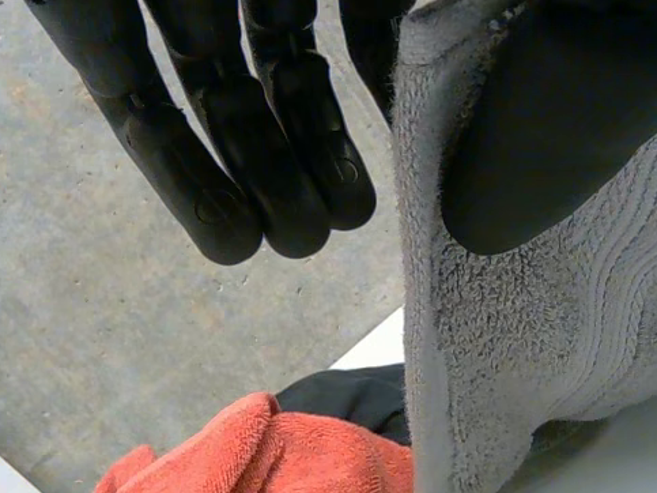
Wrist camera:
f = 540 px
Question: What distance is the spot at pixel (143, 466) from the camera at?
Answer: 32.9 cm

Question: From the camera, how far is the spot at pixel (161, 281)?
Answer: 60.4 cm

Question: Identify whichever of the spot at pixel (236, 451) and the spot at pixel (206, 392) lies farther from the camera.
Answer: the spot at pixel (206, 392)

Question: What depth does the camera see the spot at pixel (86, 354) at?
Answer: 59.2 cm

Question: distance from camera to the spot at pixel (114, 145)?
Answer: 58.2 cm

